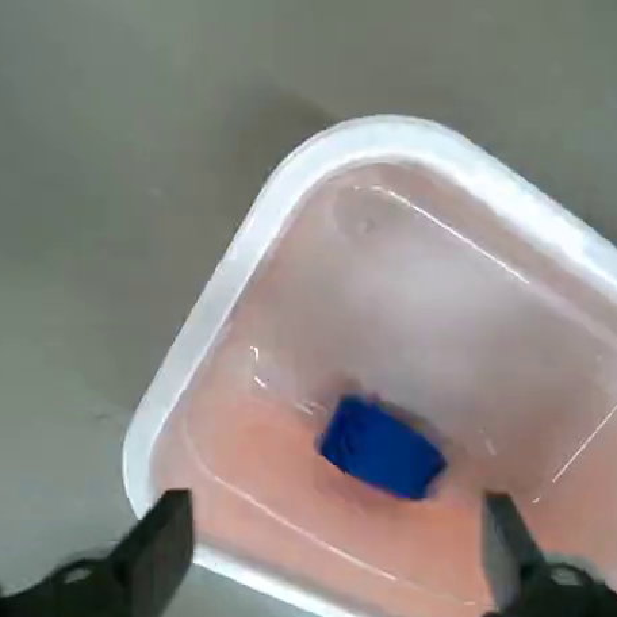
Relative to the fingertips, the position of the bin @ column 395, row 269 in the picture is higher.
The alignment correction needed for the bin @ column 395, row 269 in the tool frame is 23mm right and 67mm up.
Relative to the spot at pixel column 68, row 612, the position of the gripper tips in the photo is higher.
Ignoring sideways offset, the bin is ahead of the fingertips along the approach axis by 215mm.
